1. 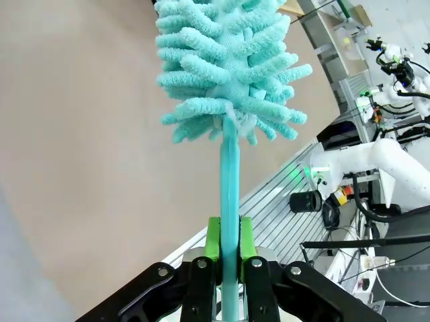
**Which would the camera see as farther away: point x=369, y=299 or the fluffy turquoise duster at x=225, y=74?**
Point x=369, y=299

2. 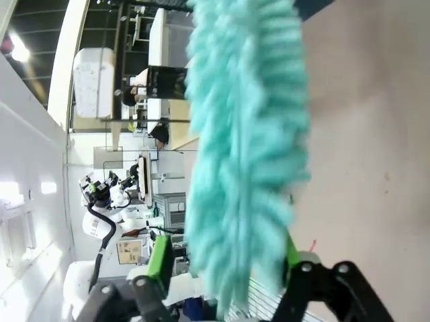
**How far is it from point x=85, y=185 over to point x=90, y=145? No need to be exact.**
4982 mm

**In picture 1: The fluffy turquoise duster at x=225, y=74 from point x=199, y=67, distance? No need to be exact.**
12 mm

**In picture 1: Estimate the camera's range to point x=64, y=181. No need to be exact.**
322 mm

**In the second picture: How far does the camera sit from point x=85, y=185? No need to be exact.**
889 mm

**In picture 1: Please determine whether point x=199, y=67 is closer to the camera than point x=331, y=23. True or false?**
True

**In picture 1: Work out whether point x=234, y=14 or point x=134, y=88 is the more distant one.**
Point x=134, y=88

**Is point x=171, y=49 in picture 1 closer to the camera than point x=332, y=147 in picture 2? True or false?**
True

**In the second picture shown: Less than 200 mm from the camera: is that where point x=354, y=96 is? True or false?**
False

